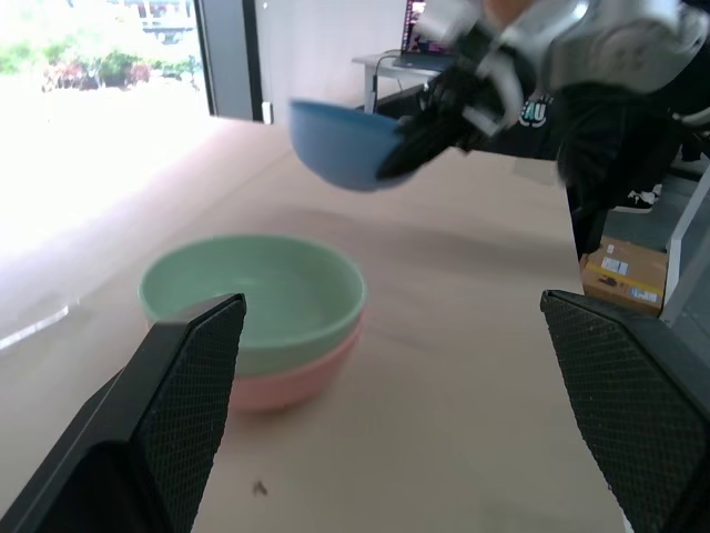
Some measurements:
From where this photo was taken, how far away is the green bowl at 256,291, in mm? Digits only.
321
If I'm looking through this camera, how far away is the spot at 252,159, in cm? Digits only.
62.5
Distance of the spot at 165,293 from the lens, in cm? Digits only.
28.2
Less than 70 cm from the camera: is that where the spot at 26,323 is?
yes
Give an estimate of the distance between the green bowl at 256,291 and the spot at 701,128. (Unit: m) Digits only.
0.375
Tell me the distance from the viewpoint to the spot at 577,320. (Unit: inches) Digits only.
3.4
